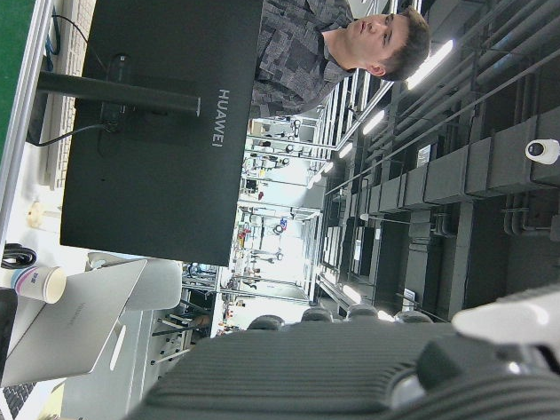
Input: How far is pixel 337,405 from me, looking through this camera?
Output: 3.1 in.
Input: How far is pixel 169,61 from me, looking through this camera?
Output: 29.0 in.
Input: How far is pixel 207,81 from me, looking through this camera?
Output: 28.9 in.
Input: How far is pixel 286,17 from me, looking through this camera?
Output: 47.6 in.
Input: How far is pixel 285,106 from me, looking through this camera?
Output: 51.7 in.
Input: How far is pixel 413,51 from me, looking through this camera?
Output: 44.0 in.
